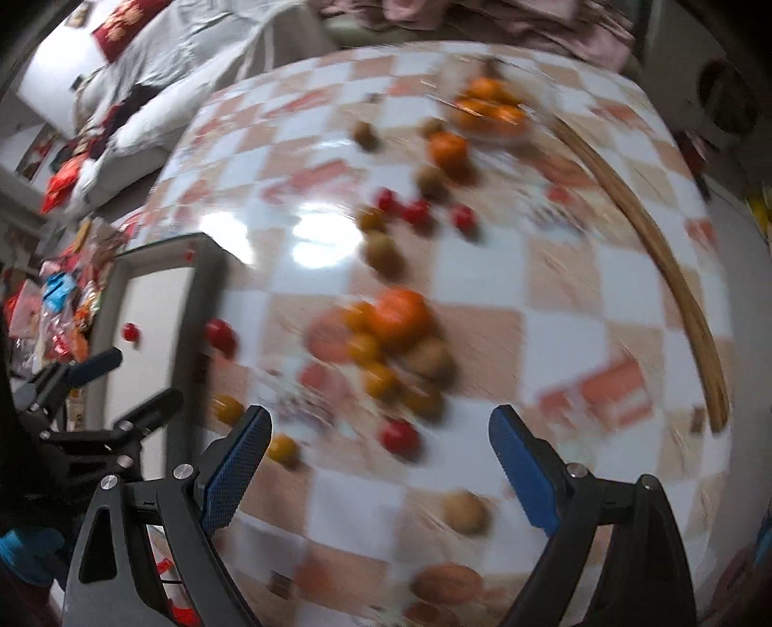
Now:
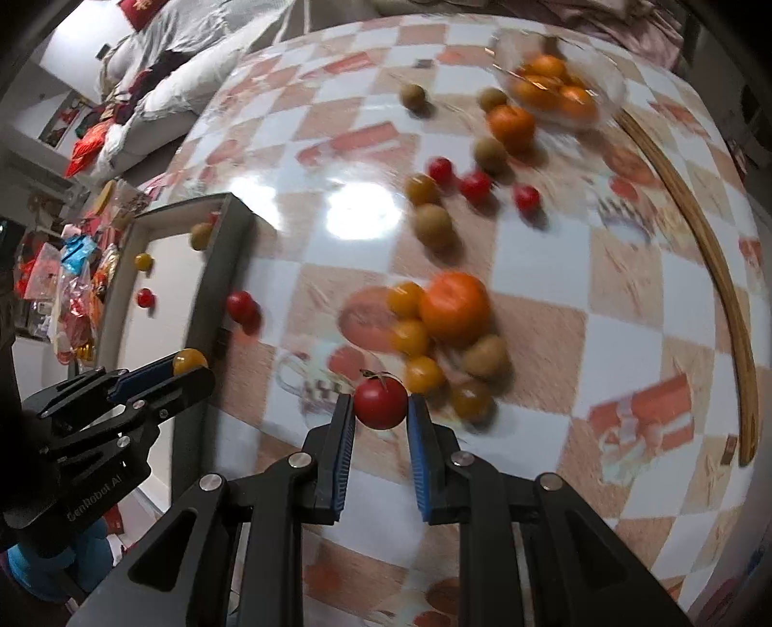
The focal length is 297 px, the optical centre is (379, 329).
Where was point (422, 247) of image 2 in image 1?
[372, 270]
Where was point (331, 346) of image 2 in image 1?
[299, 363]
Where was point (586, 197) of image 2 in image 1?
[521, 207]
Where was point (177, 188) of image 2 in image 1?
[153, 228]
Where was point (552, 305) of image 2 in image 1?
[491, 308]
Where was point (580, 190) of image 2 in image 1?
[515, 202]
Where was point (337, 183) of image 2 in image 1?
[298, 218]
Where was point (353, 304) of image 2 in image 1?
[315, 324]
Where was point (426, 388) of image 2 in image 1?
[383, 391]
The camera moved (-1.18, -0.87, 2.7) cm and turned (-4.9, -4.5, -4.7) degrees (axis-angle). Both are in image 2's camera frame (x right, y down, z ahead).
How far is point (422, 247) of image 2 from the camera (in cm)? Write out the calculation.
In image 1: (372, 270)
Lens distortion: small
With the camera's turn undone = (372, 270) rotated by (4.9, 4.5, 4.7) degrees = (401, 244)
Shift in x = 401 − 422 = -21 px
Pixels from centre = 401 − 379 = 22 px
Depth = (focal length × move right − pixels from centre × move ahead) ÷ shift = (297 × (-1.18) − 22 × 2.7) ÷ (-21) = (-350.46 − 59.4) ÷ (-21) = -409.86 ÷ (-21) = 19.5 cm
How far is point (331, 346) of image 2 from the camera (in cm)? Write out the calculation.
In image 1: (299, 363)
Lens distortion: small
With the camera's turn undone = (299, 363) rotated by (4.9, 4.5, 4.7) degrees = (322, 332)
Shift in y = 332 − 346 = -14 px
Pixels from centre = 332 − 329 = 3 px
Depth = (focal length × move down − pixels from centre × move ahead) ÷ shift = (297 × (-0.87) − 3 × 2.7) ÷ (-14) = (-258.39 − 8.1) ÷ (-14) = -266.49 ÷ (-14) = 19.0 cm
